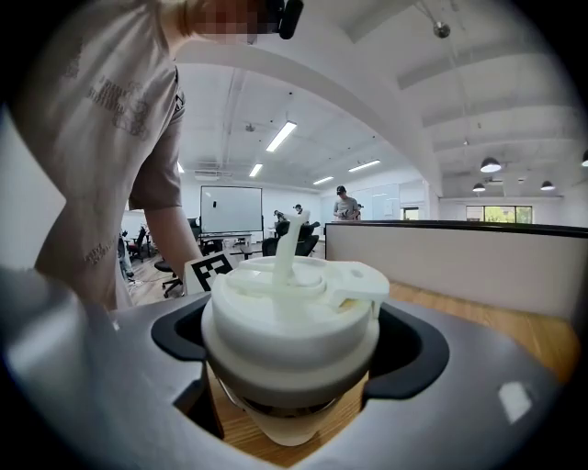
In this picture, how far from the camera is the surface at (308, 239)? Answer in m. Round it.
1.1
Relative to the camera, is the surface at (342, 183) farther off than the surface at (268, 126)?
Yes
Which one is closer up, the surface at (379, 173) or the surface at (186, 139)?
surface at (186, 139)
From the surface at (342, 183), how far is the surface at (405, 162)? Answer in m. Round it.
2.8
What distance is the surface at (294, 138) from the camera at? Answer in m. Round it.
4.0
